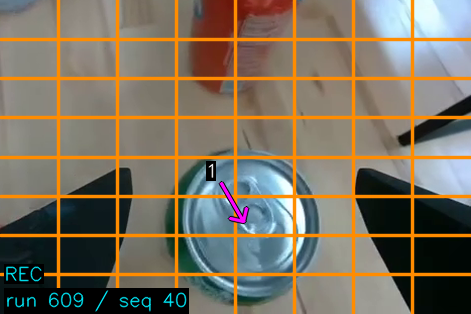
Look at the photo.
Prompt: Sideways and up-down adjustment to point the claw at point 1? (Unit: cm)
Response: Left: 0.2 centimetres, down: 2.0 centimetres.

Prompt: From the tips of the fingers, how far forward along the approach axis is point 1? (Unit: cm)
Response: 0.7 centimetres.

